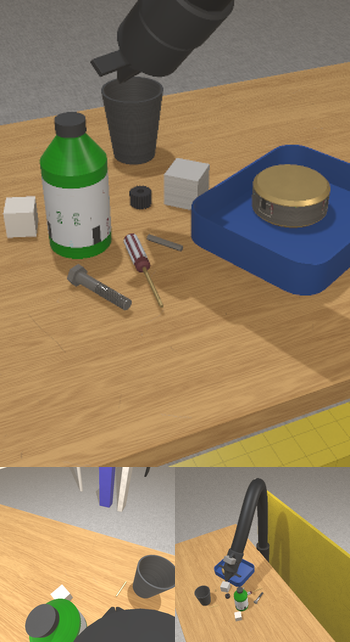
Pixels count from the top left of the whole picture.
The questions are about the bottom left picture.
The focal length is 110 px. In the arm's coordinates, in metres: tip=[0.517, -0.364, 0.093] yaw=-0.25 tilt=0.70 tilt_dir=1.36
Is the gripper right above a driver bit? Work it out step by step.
Driver bit: pixel (121, 588)
Spot straight below the gripper: (107, 625)
Gap right in the picture ≈ 0.037 m
Gap up in the picture ≈ 0.077 m
Picture right, in the arm's axes = (cos(yaw), sin(yaw)) = (cos(-0.25), sin(-0.25)) = (0.969, -0.247)
Picture up, in the arm's axes = (-sin(yaw), cos(yaw)) = (0.247, 0.969)
Move = gap right · picture right + gap up · picture up = 0.037 · (0.969, -0.247) + 0.077 · (0.247, 0.969) = (0.055, 0.065) m
Target = tip + move = (0.517, -0.364) + (0.055, 0.065) = (0.572, -0.299) m
Length of the move = √(0.055² + 0.065²) = 0.085 m
Lined up (within 0.02 m)? 0.085 ≥ 0.02, so no
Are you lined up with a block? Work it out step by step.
Block: pixel (61, 593)
Spot straight below the gripper: (107, 625)
Gap right in the picture ≈ -0.101 m
Gap up in the picture ≈ 0.056 m
Picture right, in the arm's axes = (cos(yaw), sin(yaw)) = (cos(-0.25), sin(-0.25)) = (0.969, -0.247)
Picture up, in the arm's axes = (-sin(yaw), cos(yaw)) = (0.247, 0.969)
Move = gap right · picture right + gap up · picture up = -0.101 · (0.969, -0.247) + 0.056 · (0.247, 0.969) = (-0.084, 0.079) m
Target = tip + move = (0.517, -0.364) + (-0.084, 0.079) = (0.433, -0.285) m
Length of the move = √((-0.084)² + 0.079²) = 0.115 m
Lined up (within 0.02 m)? 0.115 ≥ 0.02, so no
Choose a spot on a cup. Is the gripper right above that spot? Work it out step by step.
Cup: pixel (155, 575)
Spot straight below the gripper: (107, 625)
Gap right in the picture ≈ 0.117 m
Gap up in the picture ≈ 0.096 m
Picture right, in the arm's axes = (cos(yaw), sin(yaw)) = (cos(-0.25), sin(-0.25)) = (0.969, -0.247)
Picture up, in the arm's axes = (-sin(yaw), cos(yaw)) = (0.247, 0.969)
Move = gap right · picture right + gap up · picture up = 0.117 · (0.969, -0.247) + 0.096 · (0.247, 0.969) = (0.137, 0.064) m
Target = tip + move = (0.517, -0.364) + (0.137, 0.064) = (0.654, -0.300) m
Length of the move = √(0.137² + 0.064²) = 0.151 m
Lined up (within 0.02 m)? 0.151 ≥ 0.02, so no
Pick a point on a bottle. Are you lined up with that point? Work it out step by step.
Bottle: pixel (55, 622)
Spot straight below the gripper: (107, 625)
Gap right in the picture ≈ -0.062 m
Gap up in the picture ≈ -0.010 m (measured in the arm's xy plane; from this camera angle, the point appears above the landing spot)
Picture right, in the arm's axes = (cos(yaw), sin(yaw)) = (cos(-0.25), sin(-0.25)) = (0.969, -0.247)
Picture up, in the arm's axes = (-sin(yaw), cos(yaw)) = (0.247, 0.969)
Move = gap right · picture right + gap up · picture up = -0.062 · (0.969, -0.247) + (-0.010) · (0.247, 0.969) = (-0.063, 0.006) m
Target = tip + move = (0.517, -0.364) + (-0.063, 0.006) = (0.454, -0.358) m
Length of the move = √((-0.063)² + 0.006²) = 0.063 m
Lined up (within 0.02 m)? 0.063 ≥ 0.02, so no
